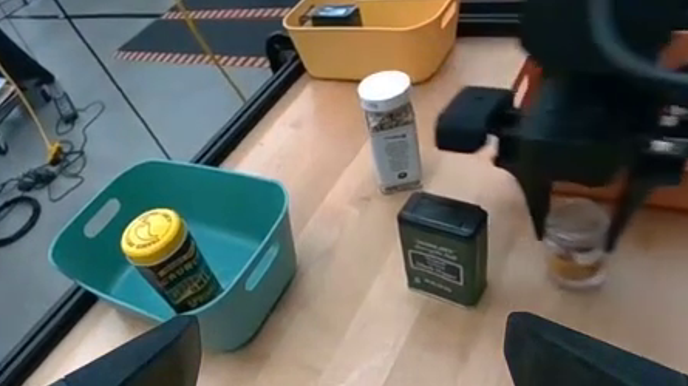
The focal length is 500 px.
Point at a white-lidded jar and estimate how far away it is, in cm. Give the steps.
Pixel: (382, 90)
Edges: (382, 71), (397, 191)
Apparent span = √((397 − 382)² + (191 − 71)²) = 121 px
Real span ≈ 11.2 cm
Distance = focal length × real span / apparent span = 500 × 11.2 / 121 = 46.3 cm
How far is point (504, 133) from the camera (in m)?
0.326
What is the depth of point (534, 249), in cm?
40.5
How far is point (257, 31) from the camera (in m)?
2.843
